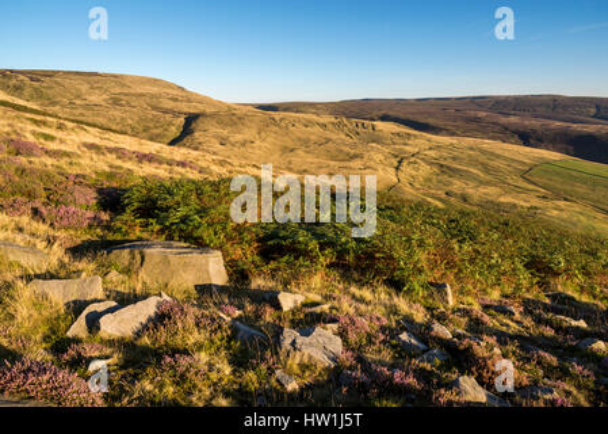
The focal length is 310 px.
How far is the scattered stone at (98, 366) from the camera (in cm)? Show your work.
Endpoints: (87, 367), (112, 359)
Actual span ≈ 32.8 cm
Apparent span = √((112 − 87)² + (367 − 359)²) = 26 px
Depth = focal length × actual span / apparent span = 310 × 32.8 / 26 = 391.1 cm
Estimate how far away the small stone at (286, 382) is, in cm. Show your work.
Endpoints: (277, 370), (296, 391)
Actual span ≈ 36.2 cm
Apparent span = √((296 − 277)² + (391 − 370)²) = 28 px
Depth = focal length × actual span / apparent span = 310 × 36.2 / 28 = 400.8 cm
